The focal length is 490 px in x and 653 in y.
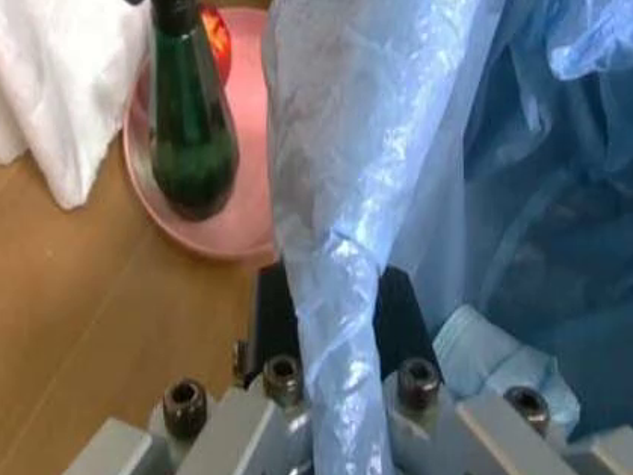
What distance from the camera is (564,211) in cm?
23.8

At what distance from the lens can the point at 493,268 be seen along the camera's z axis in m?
0.26

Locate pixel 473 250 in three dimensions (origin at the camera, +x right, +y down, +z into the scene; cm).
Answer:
(8.0, 0.5, 25.5)

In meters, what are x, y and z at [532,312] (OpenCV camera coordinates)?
(0.112, 0.029, 0.262)

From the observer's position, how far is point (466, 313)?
26.0 centimetres

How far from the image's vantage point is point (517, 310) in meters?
0.26

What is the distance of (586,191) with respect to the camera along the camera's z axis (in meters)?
0.23

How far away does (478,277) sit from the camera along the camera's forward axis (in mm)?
262

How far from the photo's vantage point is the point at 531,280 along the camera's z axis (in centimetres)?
25.9

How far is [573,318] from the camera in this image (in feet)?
0.83

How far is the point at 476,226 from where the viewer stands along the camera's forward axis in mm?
249
